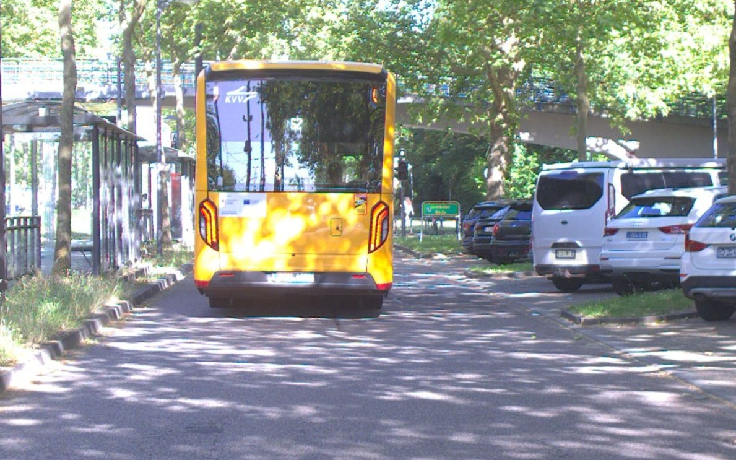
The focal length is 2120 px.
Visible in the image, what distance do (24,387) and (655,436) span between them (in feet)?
17.0

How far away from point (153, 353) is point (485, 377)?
370 centimetres

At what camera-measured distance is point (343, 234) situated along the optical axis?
26166 millimetres

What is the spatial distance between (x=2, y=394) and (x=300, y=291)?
40.9ft

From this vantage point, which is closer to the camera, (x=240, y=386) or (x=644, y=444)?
(x=644, y=444)

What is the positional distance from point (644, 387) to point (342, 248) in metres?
9.59

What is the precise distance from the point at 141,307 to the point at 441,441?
1463 centimetres

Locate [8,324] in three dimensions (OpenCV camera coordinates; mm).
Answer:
(-3263, 847, 19148)

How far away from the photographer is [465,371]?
719 inches

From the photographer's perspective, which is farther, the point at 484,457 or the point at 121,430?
the point at 121,430

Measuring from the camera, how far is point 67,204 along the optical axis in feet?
105

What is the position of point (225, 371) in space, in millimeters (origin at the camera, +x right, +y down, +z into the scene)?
(-1216, 1194, 18003)

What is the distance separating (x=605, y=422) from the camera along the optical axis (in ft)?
47.2

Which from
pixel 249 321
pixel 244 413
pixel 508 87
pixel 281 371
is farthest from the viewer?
pixel 508 87

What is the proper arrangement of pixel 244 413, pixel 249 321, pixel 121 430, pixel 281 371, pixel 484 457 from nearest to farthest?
pixel 484 457 < pixel 121 430 < pixel 244 413 < pixel 281 371 < pixel 249 321

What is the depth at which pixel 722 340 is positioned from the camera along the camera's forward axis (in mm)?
21591

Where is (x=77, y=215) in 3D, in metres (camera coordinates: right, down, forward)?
(-4.08, -0.19, 29.66)

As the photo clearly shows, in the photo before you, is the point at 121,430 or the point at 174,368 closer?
the point at 121,430

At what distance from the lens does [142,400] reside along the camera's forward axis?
15.5m

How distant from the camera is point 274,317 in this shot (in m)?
25.7

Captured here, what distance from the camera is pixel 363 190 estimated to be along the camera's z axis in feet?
85.9

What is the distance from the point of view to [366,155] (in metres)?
32.6

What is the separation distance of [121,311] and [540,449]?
12.5 m
